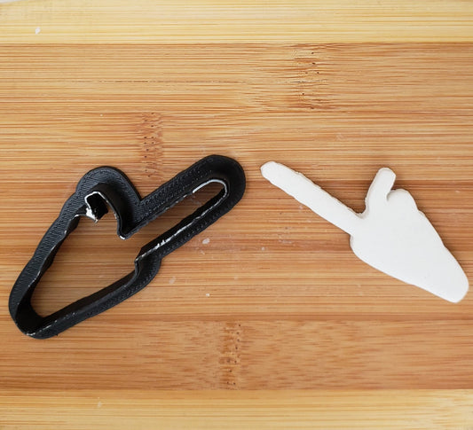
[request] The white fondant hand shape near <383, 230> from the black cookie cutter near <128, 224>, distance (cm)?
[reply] 6.7 centimeters.
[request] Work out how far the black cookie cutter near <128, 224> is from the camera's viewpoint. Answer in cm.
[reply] 18.4 centimeters.
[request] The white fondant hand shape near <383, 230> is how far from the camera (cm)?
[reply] 18.4 centimeters.
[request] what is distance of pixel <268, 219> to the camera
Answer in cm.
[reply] 18.9 centimeters.
